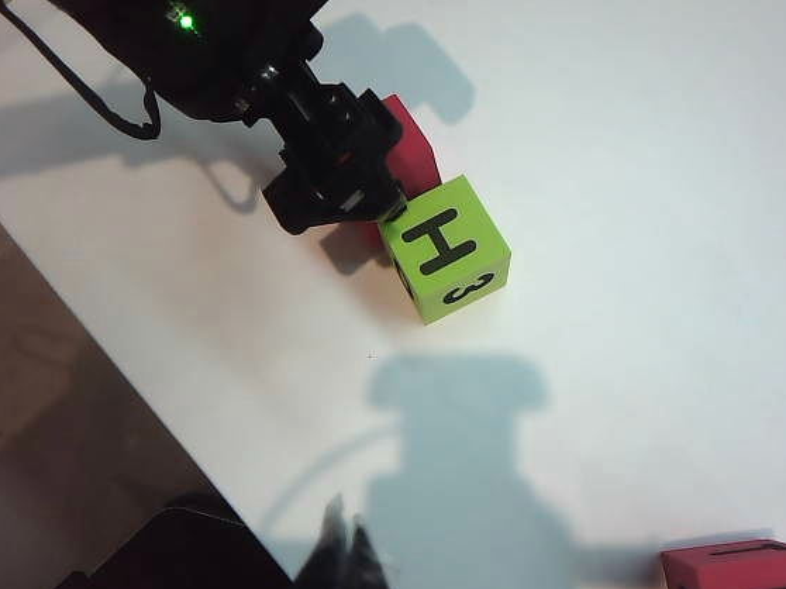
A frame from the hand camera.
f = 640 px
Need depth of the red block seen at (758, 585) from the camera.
26 centimeters.
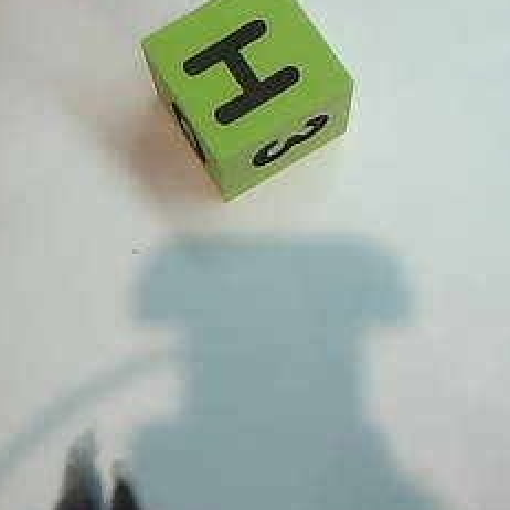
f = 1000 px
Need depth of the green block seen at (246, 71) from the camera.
32 centimeters.
